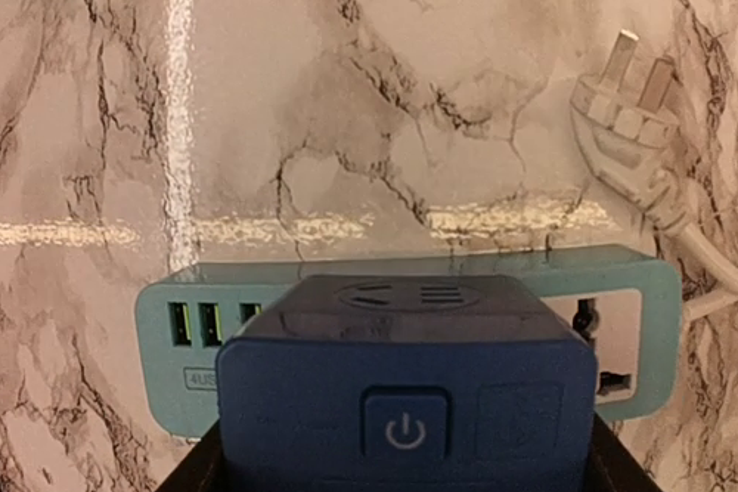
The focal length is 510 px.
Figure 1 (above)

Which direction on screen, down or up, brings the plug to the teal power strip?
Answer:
Down
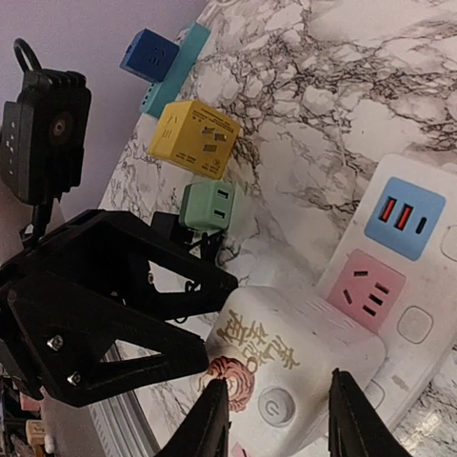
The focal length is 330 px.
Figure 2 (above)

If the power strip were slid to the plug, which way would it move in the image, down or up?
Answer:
Up
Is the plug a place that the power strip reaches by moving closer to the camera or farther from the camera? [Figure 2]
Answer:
Farther
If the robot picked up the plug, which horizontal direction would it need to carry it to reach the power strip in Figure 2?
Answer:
Right
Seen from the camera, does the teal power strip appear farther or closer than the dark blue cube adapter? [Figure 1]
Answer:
Farther
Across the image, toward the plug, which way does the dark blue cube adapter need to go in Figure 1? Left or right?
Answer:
Right
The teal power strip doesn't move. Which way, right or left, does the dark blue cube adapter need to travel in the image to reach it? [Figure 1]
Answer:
Left
